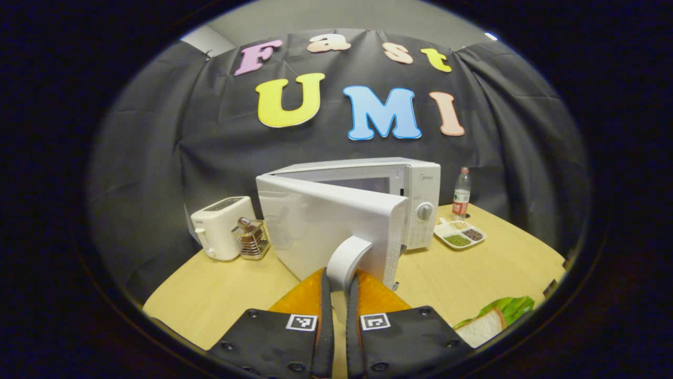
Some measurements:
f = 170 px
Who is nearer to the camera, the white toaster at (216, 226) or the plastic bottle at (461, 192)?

The white toaster

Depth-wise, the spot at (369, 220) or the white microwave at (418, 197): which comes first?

The spot at (369, 220)

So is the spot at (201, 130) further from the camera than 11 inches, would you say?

Yes

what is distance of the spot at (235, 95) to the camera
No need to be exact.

24 inches

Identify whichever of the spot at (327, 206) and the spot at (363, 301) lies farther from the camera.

The spot at (327, 206)

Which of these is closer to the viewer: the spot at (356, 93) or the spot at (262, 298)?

The spot at (262, 298)

